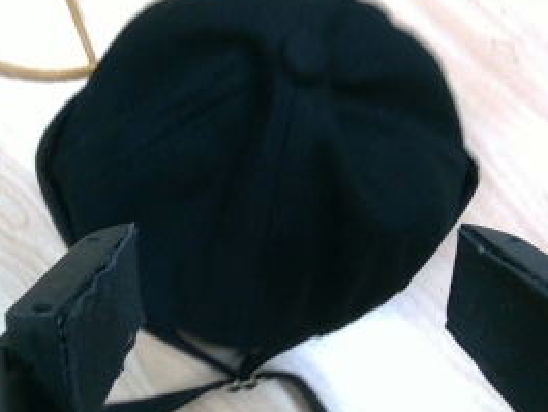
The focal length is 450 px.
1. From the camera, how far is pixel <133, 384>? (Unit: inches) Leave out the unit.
8.4
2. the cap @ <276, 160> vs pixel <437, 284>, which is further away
pixel <437, 284>
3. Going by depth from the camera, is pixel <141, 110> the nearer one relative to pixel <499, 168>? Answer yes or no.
Yes.
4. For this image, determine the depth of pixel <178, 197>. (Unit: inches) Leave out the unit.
6.5
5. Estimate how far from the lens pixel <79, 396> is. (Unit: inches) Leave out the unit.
2.6
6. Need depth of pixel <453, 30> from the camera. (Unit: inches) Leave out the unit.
11.4
